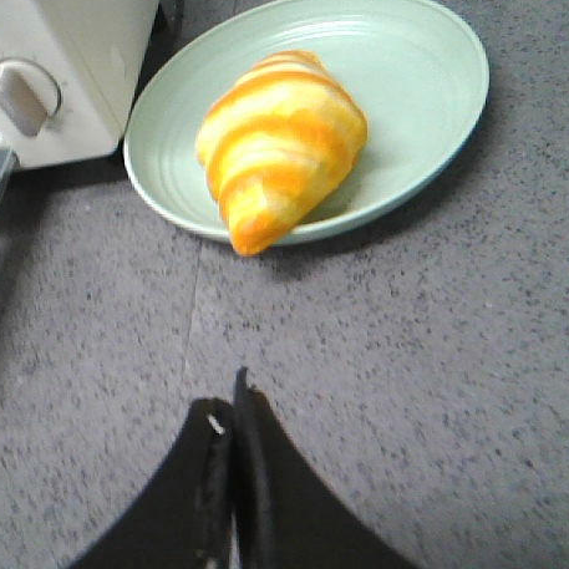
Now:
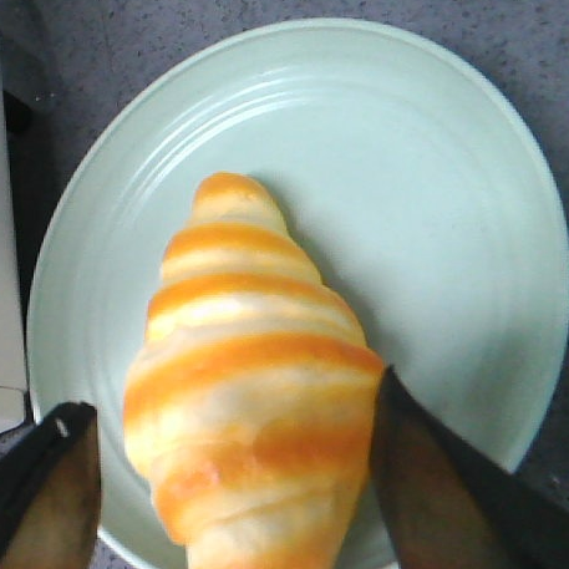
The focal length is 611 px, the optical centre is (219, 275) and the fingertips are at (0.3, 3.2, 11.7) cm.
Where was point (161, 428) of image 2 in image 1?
[233, 109]
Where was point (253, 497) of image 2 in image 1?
[279, 142]
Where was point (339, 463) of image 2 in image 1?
[329, 150]
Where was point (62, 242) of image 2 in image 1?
[177, 69]
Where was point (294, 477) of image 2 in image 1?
[304, 141]
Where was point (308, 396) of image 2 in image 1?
[326, 105]
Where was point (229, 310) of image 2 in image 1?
[295, 65]
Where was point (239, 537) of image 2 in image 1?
[264, 157]
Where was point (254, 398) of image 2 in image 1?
[298, 94]
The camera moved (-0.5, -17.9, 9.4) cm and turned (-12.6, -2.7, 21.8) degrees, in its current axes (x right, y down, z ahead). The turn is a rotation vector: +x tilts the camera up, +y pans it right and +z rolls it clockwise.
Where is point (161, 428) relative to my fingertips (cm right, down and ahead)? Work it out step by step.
Same point in image 1: (233, 109)
Lens distortion: small
Without the rotation = (233, 109) rotated by (12.6, 2.7, -21.8) degrees = (169, -42)
Parallax in y = -42 - 428 = -470 px
Pixels from centre = -42 - 275 = -317 px
Depth = (focal length * move down - pixels from centre * move ahead) / parallax = (611 * (-17.9) - (-317) * 9.4) / (-470) = (-10936.9 - (-2979.8)) / (-470) = -7957.1 / (-470) = 16.9 cm
Right of the camera = (x - centre x) * depth / focal length = (161 - 219) * 16.9 / 611 = -1.6 cm
Down from the camera = (y - centre y) * depth / focal length = (428 - 275) * 16.9 / 611 = 4.2 cm
Offset = (right, down, depth) - fingertips = (-1.6, 4.2, 16.9) - (0.3, 3.2, 11.7) = (-1.9, 1.0, 5.2) cm
Between the fingers? no
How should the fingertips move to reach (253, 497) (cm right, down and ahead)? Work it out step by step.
Same point in image 1: (279, 142)
Lens distortion: small
Without the rotation = (279, 142) rotated by (12.6, 2.7, -21.8) degrees = (228, -26)
Parallax in y = -26 - 497 = -523 px
Pixels from centre = -26 - 275 = -301 px
Depth = (focal length * move down - pixels from centre * move ahead) / parallax = (611 * (-17.9) - (-301) * 9.4) / (-523) = (-10936.9 - (-2829.4)) / (-523) = -8107.5 / (-523) = 15.5 cm
Right of the camera = (x - centre x) * depth / focal length = (253 - 219) * 15.5 / 611 = 0.9 cm
Down from the camera = (y - centre y) * depth / focal length = (497 - 275) * 15.5 / 611 = 5.6 cm
Offset = (right, down, depth) - fingertips = (0.9, 5.6, 15.5) - (0.3, 3.2, 11.7) = (0.6, 2.4, 3.8) cm
Between the fingers? no
